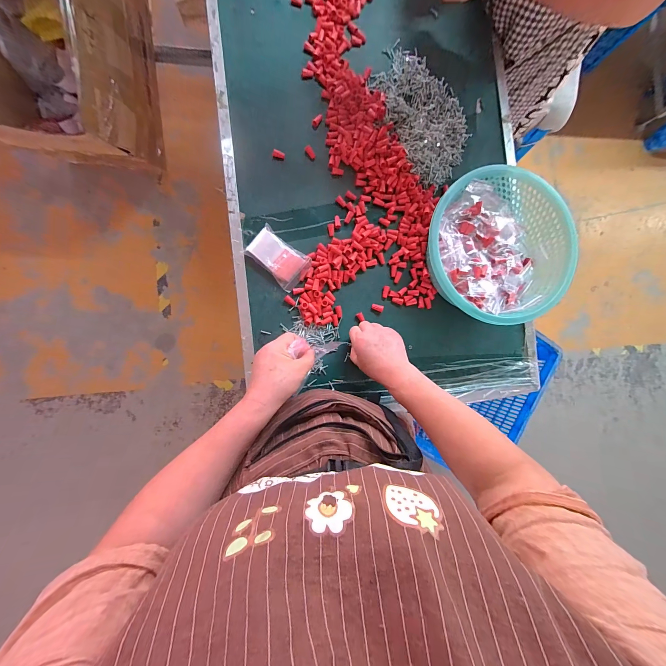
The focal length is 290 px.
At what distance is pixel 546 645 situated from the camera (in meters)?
0.150

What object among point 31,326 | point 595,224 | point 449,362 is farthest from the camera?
point 595,224

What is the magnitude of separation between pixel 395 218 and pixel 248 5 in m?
0.491

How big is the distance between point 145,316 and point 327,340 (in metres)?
1.017

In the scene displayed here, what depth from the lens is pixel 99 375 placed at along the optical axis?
1.168 metres

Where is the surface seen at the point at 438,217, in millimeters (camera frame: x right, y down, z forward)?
(179, -196, 488)

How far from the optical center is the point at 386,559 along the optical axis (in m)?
0.175

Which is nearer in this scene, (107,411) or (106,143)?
(106,143)

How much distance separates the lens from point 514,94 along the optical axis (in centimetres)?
70.8

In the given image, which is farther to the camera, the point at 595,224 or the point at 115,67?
the point at 595,224

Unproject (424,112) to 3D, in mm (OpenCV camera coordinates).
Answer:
(187, -452, 589)

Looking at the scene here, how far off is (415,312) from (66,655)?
0.577 m

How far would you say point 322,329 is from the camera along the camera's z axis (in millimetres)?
548

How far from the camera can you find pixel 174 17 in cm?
120.4

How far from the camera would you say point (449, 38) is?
0.607 metres

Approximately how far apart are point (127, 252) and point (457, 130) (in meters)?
1.275

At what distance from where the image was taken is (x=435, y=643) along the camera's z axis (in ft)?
0.476

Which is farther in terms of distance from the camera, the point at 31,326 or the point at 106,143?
the point at 31,326

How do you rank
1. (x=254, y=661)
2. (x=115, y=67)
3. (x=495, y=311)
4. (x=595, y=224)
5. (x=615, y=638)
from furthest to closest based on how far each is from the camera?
1. (x=595, y=224)
2. (x=115, y=67)
3. (x=495, y=311)
4. (x=615, y=638)
5. (x=254, y=661)

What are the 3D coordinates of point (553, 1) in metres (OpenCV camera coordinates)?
(0.370, -0.557, 0.481)

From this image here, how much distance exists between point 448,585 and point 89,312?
147.9 centimetres

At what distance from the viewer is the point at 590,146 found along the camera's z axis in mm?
1591

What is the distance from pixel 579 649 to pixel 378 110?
0.715 metres
